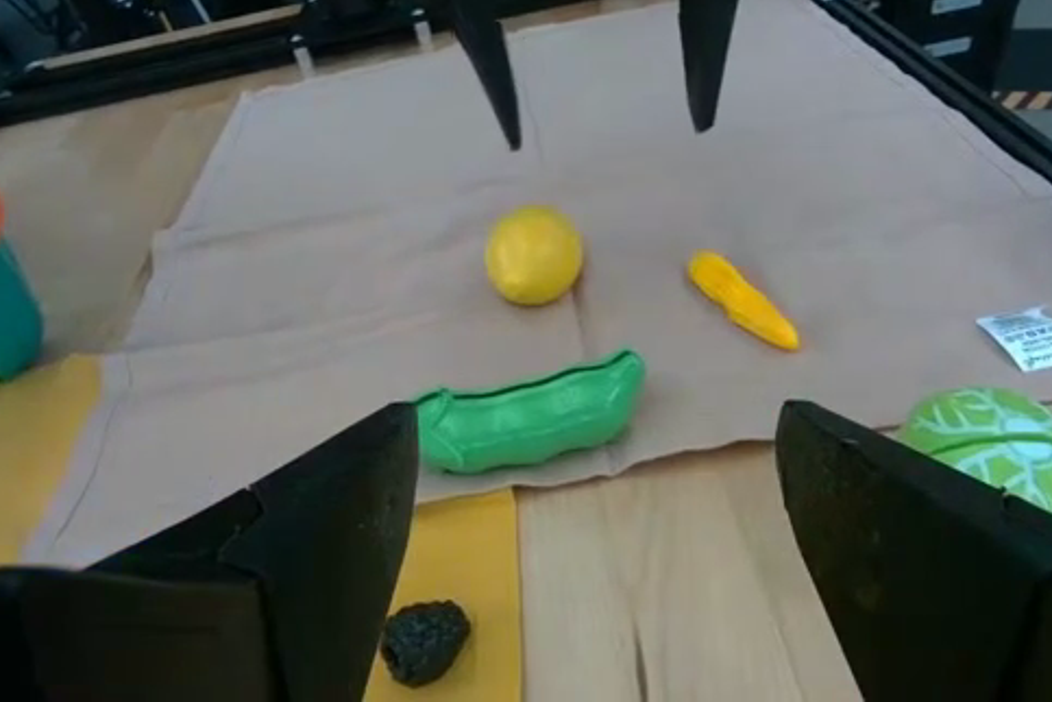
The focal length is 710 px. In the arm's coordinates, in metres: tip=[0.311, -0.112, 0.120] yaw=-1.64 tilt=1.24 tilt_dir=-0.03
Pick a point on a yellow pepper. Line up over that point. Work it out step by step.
Yellow pepper: pixel (741, 304)
Going straight down, the gripper lands: below the picture
Error right in the picture ≈ 0.064 m
Error up in the picture ≈ 0.160 m
Picture right, in the arm's axes = (cos(yaw), sin(yaw)) = (cos(-1.64), sin(-1.64)) = (-0.069, -0.998)
Picture up, in the arm's axes = (-sin(yaw), cos(yaw)) = (0.998, -0.069)
Move = error right × picture right + error up × picture up = 0.064 × (-0.069, -0.998) + 0.160 × (0.998, -0.069) = (0.155, -0.075) m
Target = tip + move = (0.311, -0.112) + (0.155, -0.075) = (0.466, -0.187) m
Length of the move = √(0.155² + (-0.075)²) = 0.172 m
Lined up before moving (within 0.02 m)? 0.172 ≥ 0.02, so no
